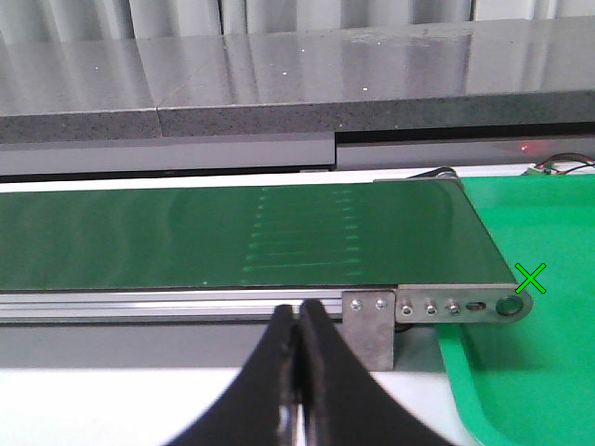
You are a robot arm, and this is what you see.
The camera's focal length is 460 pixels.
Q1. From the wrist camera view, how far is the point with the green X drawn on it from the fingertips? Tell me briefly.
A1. 33.7 cm away.

